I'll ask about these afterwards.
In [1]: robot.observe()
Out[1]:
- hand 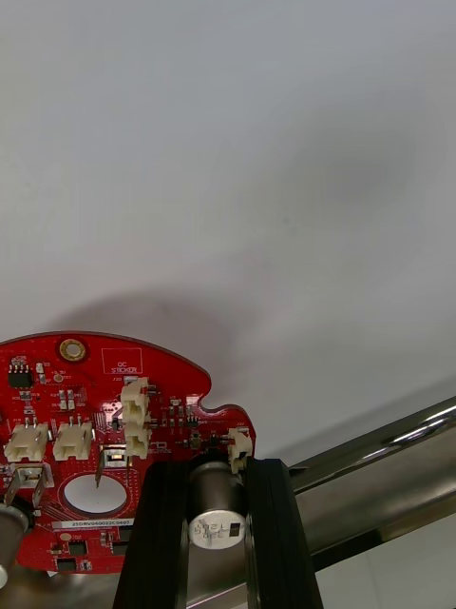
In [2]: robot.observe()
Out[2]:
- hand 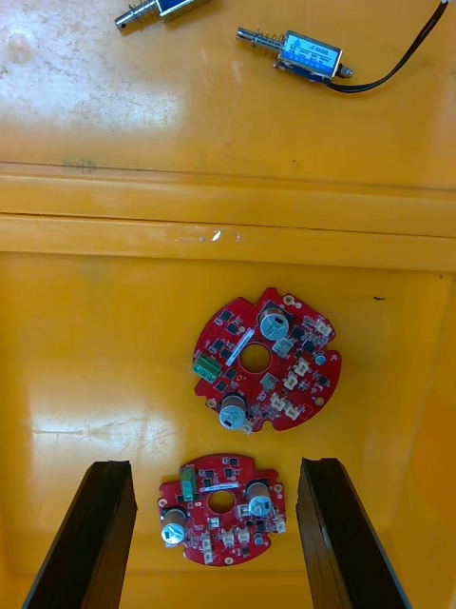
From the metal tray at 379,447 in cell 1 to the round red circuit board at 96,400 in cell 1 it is 4.7 inches.
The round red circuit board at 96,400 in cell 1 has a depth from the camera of 3.9 inches.
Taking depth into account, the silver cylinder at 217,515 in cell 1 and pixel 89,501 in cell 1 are 1.7 inches apart.
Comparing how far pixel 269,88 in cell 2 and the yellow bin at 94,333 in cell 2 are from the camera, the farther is the yellow bin at 94,333 in cell 2.
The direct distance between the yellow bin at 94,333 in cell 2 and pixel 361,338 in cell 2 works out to 6.7 inches.
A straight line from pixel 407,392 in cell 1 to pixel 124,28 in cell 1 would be 6.4 inches long.
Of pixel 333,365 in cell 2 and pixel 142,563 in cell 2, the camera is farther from pixel 142,563 in cell 2.
